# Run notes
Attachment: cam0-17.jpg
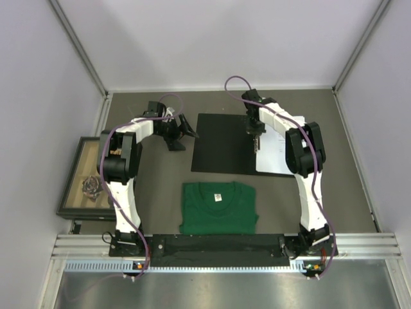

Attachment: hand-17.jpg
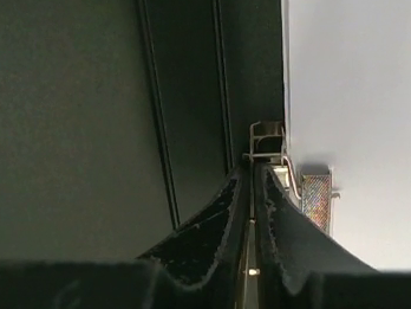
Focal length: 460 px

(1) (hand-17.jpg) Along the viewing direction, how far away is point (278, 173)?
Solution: 14.8 centimetres
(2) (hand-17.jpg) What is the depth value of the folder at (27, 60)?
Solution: 13.5 centimetres
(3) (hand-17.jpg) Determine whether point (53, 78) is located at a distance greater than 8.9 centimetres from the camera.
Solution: yes
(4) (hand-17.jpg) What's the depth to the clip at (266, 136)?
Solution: 14.4 centimetres
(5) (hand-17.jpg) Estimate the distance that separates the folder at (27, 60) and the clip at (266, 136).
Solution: 7.3 centimetres
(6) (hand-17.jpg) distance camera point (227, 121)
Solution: 14.2 centimetres
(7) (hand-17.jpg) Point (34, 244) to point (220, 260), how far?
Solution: 11.4 centimetres
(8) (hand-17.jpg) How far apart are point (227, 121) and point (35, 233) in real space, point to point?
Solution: 7.9 centimetres
